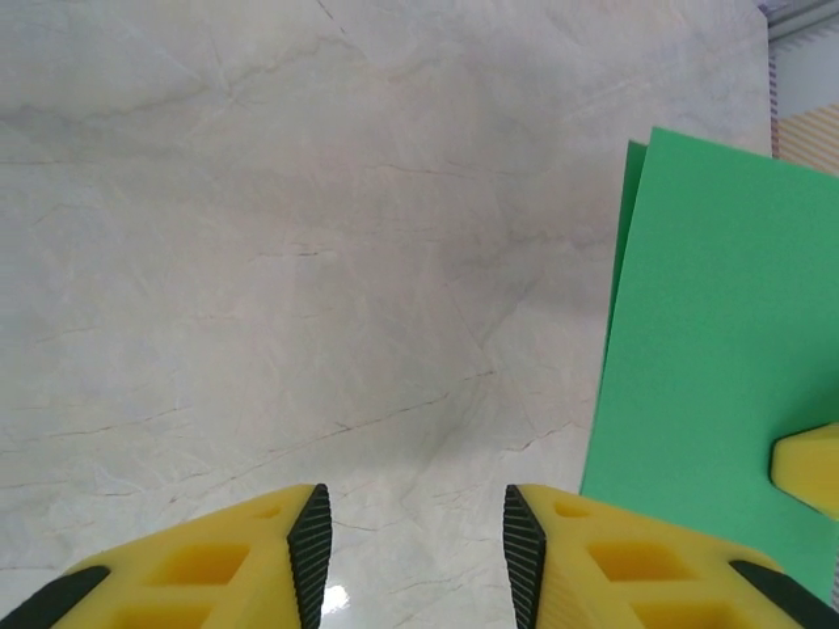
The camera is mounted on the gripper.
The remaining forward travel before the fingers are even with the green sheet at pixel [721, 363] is 0.072 m.
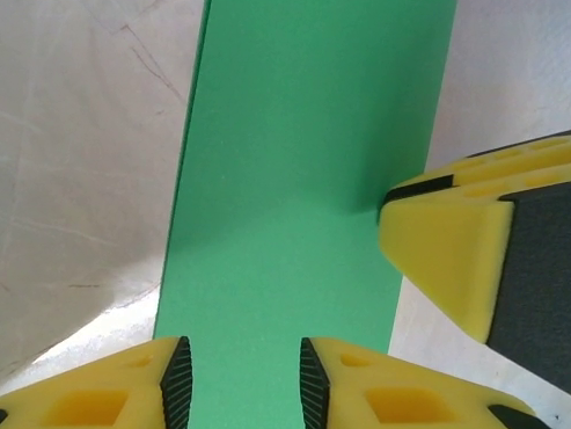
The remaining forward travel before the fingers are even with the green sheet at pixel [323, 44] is 0.064 m.
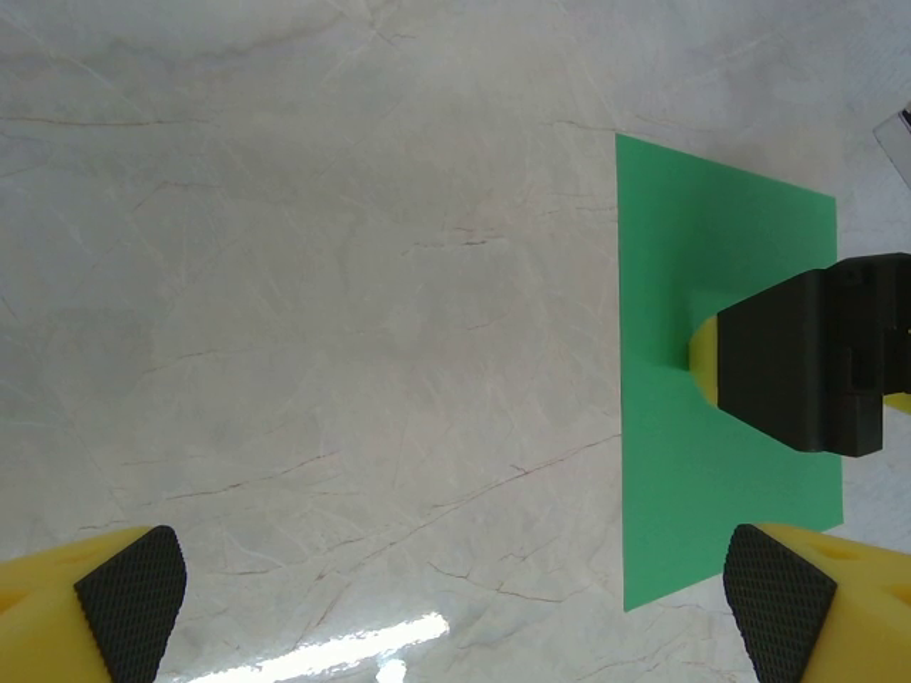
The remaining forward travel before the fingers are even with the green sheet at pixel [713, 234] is 0.184 m.
